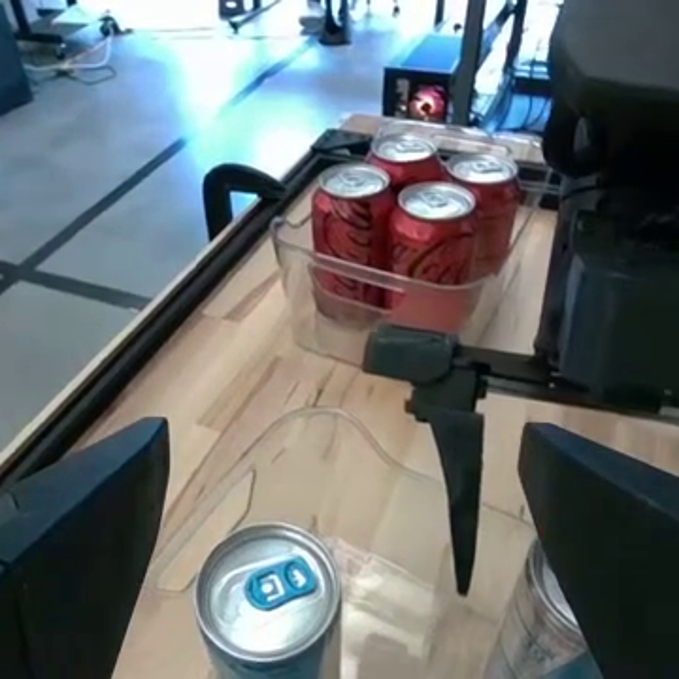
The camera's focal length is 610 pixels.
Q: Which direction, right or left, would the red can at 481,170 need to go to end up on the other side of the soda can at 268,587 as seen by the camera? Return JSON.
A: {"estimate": "left"}
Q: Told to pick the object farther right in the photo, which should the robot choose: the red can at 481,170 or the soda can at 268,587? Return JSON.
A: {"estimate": "the red can"}
